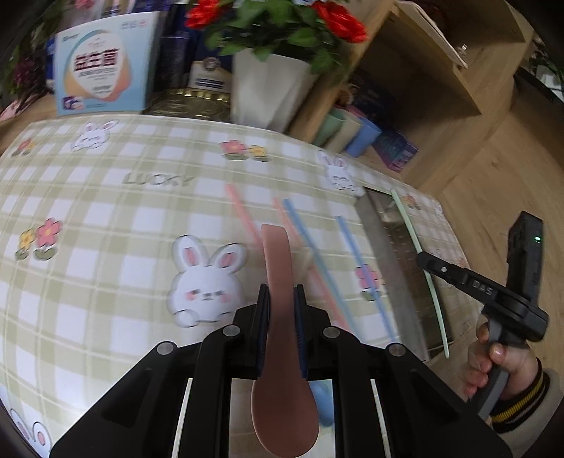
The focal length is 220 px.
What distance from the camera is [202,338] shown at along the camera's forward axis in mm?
161

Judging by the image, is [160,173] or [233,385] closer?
[233,385]

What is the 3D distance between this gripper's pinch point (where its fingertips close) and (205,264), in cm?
10.2

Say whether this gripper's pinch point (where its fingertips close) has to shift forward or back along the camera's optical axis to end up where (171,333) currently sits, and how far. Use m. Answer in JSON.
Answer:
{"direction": "forward", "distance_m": 0.021}

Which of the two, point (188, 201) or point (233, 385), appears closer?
point (233, 385)

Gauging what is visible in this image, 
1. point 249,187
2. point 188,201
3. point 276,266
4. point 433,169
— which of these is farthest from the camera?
point 433,169

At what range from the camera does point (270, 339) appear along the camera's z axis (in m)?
0.101

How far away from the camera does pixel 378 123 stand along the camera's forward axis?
0.645 m

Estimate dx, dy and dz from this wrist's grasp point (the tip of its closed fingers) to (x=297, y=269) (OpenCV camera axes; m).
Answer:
(0.019, 0.004, 0.107)

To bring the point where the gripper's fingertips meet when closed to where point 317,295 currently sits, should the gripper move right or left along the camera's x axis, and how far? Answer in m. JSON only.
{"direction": "right", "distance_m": 0.040}

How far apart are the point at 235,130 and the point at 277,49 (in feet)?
0.539

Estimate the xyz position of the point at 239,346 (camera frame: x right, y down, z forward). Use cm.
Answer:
(-1.5, 4.2, 7.3)

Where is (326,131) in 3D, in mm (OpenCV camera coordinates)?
(99, -219, 420)

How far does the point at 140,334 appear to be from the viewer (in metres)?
0.140

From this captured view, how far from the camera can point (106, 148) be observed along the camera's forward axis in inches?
8.92

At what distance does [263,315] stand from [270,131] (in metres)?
0.370

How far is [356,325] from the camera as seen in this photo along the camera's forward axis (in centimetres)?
22.2

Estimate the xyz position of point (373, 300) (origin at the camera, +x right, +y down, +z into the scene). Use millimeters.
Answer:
(120, 86, 253)

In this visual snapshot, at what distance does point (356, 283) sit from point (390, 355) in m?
0.207

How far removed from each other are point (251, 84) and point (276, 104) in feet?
0.199

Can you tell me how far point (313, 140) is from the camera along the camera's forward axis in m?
0.439

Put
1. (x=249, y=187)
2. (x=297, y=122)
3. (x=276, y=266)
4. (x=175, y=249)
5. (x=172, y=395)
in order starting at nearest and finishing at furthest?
1. (x=172, y=395)
2. (x=276, y=266)
3. (x=175, y=249)
4. (x=249, y=187)
5. (x=297, y=122)

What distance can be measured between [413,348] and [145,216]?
1.152ft

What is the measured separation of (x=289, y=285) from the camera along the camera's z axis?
0.391 feet

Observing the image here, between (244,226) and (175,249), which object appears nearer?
(175,249)

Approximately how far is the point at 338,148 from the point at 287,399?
1.727 feet

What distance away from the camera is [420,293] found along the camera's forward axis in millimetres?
284
